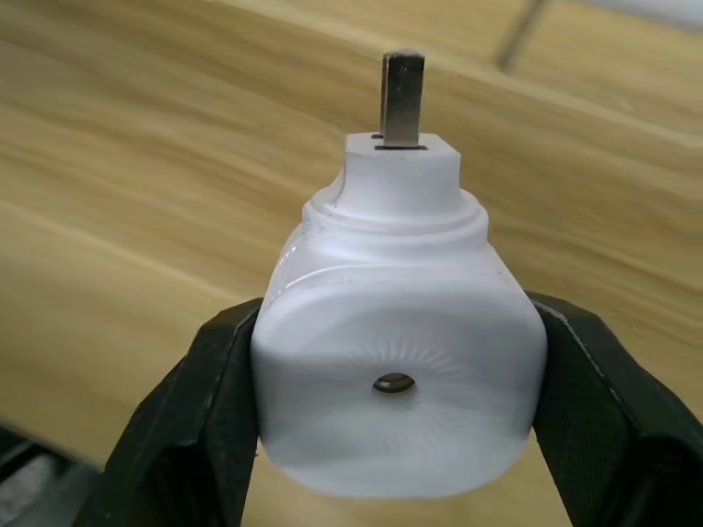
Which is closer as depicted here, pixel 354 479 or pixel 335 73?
pixel 354 479

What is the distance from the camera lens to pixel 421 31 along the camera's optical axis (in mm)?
193

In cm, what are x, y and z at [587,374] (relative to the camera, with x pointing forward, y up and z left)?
(6.6, -1.8, -3.6)

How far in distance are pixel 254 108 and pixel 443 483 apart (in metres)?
0.169

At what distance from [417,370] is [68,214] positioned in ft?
0.616

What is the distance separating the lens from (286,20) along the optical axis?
0.645ft

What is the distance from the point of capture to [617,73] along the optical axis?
0.187 metres

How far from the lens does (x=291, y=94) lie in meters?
0.193

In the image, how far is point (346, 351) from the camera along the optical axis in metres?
0.074

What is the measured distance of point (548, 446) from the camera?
8.1 centimetres

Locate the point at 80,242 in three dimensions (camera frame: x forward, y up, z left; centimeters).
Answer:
(19.1, 0.8, 12.3)

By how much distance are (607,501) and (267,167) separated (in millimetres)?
167

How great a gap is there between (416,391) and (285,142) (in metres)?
0.142

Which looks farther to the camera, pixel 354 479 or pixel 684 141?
pixel 684 141

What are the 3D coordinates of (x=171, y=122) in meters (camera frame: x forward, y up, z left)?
(0.194, 0.063, 0.083)

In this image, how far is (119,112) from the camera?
0.196 metres

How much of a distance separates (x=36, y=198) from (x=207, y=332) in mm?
171

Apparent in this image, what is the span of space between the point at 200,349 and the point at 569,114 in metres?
0.184

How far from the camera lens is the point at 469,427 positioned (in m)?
0.082

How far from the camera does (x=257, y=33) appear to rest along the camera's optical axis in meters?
0.197

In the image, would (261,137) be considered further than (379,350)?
Yes
